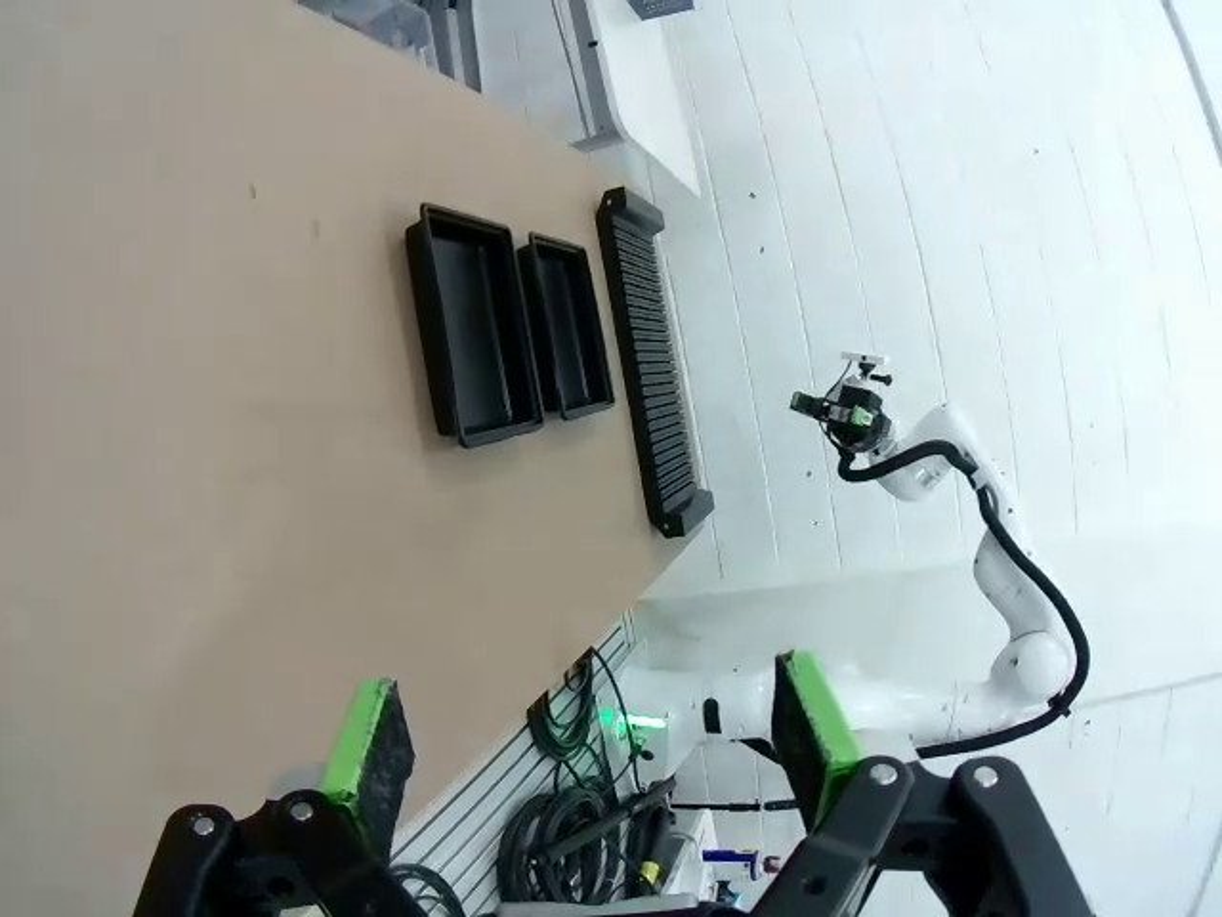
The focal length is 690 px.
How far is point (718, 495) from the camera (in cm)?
214.3
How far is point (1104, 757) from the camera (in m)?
1.73
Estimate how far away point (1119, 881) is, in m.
1.73
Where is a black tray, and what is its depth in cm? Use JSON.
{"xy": [461, 256], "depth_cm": 57.0}
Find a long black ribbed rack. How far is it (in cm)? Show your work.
Pixel: (631, 220)
Endpoints: (623, 187), (685, 533)
Span in the image = √((685 - 623)² + (533 - 187)²) = 352 px
Physical span ≈ 47.2 cm
Distance from the camera = focal length · physical span / span in the image = 690 · 47.2 / 352 = 92.5 cm
